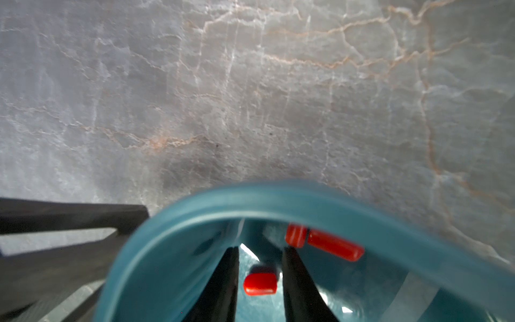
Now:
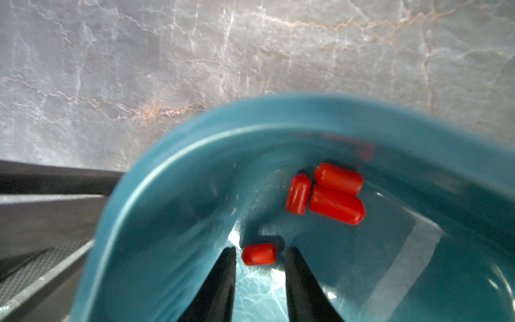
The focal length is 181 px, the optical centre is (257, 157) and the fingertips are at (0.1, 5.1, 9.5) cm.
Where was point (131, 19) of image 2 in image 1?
[141, 57]
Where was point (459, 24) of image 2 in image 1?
[456, 62]
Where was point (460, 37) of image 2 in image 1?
[457, 75]
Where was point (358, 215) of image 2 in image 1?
[356, 251]
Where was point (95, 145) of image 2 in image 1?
[109, 171]
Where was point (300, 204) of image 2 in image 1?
[299, 239]
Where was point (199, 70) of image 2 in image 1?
[203, 104]
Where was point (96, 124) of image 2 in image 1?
[110, 152]
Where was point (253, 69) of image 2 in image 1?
[253, 104]
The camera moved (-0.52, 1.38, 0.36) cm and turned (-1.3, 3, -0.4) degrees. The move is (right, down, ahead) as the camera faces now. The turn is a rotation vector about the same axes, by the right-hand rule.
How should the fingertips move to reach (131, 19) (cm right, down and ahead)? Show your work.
In image 1: (141, 57)
Lens distortion: small
Corrected for the turn = (141, 57) rotated by (1.3, -3, 0.4) degrees = (126, 47)
Parallax in y = 47 − 19 = 28 px
Pixels from centre = 47 − 157 = -110 px
Depth = (focal length × move down − pixels from centre × move ahead) / parallax = (181 × 1.38 − (-110) × 0.36) / 28 = (249.78 − (-39.6)) / 28 = 289.38 / 28 = 10.3 cm
Right of the camera ≈ -7.2 cm
Down from the camera ≈ -7.3 cm
Offset = (right, down, depth) − fingertips = (-7.2, -7.3, 10.3) − (0.1, 5.1, 9.5) = (-7.3, -12.4, 0.8) cm
If I closed now, would that point be between the fingertips? no
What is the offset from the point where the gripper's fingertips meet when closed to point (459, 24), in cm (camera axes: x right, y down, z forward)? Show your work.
In image 1: (456, 62)
Lens distortion: small
Corrected for the turn = (456, 62) rotated by (1.3, -3, 0.4) degrees = (439, 63)
Parallax in y = 63 − 24 = 39 px
Pixels from centre = 63 − 157 = -94 px
Depth = (focal length × move down − pixels from centre × move ahead) / parallax = (181 × 1.38 − (-94) × 0.36) / 39 = (249.78 − (-33.84)) / 39 = 283.62 / 39 = 7.3 cm
Right of the camera ≈ 8.2 cm
Down from the camera ≈ -5.0 cm
Offset = (right, down, depth) − fingertips = (8.2, -5.0, 7.3) − (0.1, 5.1, 9.5) = (8.1, -10.1, -2.2) cm
If I closed now, would that point be between the fingertips? no
